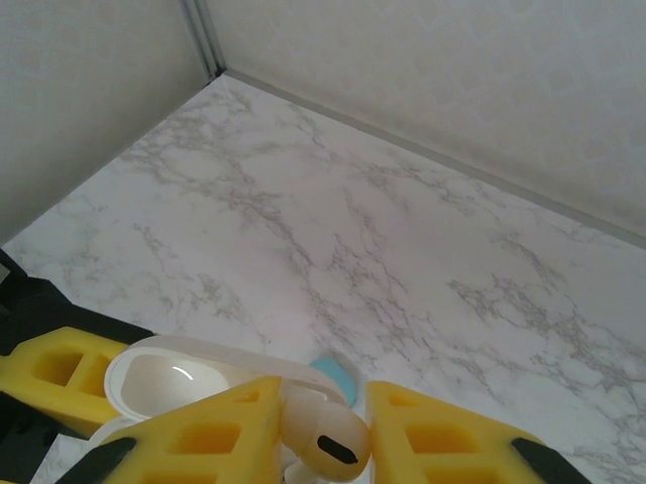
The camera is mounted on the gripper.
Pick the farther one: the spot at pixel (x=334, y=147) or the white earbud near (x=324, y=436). The spot at pixel (x=334, y=147).
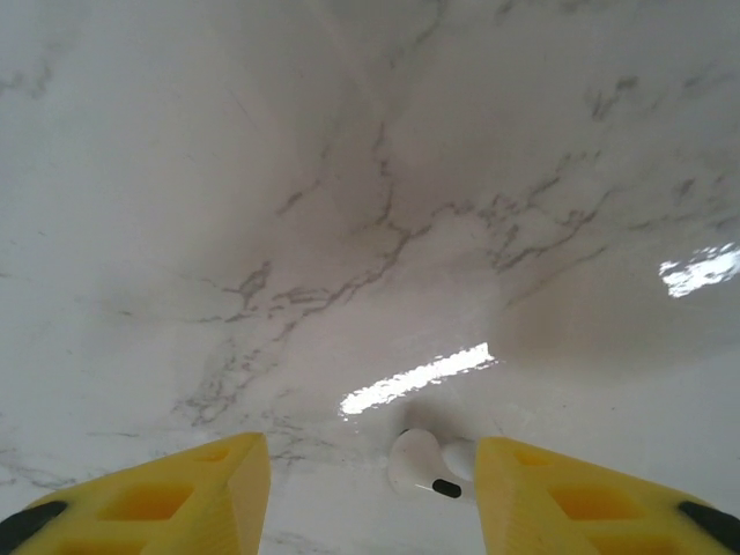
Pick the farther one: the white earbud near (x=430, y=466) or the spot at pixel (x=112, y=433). The spot at pixel (x=112, y=433).
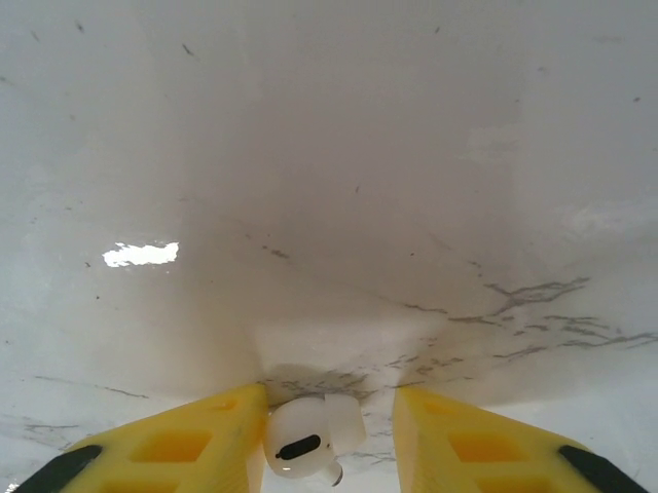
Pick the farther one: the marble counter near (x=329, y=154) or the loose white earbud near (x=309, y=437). The loose white earbud.
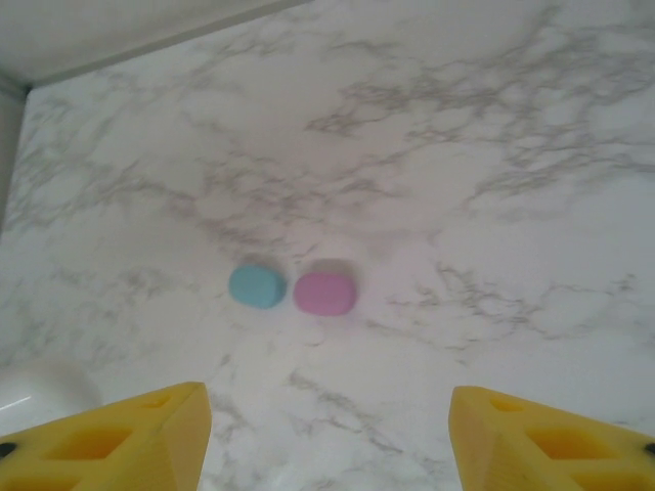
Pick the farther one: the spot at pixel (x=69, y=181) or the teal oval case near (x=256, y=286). The spot at pixel (x=69, y=181).
